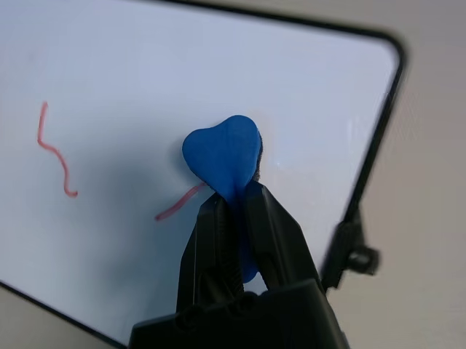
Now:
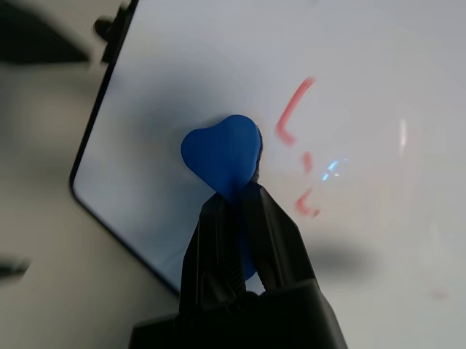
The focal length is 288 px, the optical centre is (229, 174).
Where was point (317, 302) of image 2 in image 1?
on the gripper
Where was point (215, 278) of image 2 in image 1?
on the gripper
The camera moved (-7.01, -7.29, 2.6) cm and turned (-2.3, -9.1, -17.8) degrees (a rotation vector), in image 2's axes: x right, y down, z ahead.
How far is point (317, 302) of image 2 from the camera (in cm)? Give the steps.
Match in image 1: it moves with the camera, so can't triangulate
Depth by eye ≈ 6.3 cm
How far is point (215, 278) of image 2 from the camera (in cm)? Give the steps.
Match in image 1: it moves with the camera, so can't triangulate
Depth by eye ≈ 8.8 cm
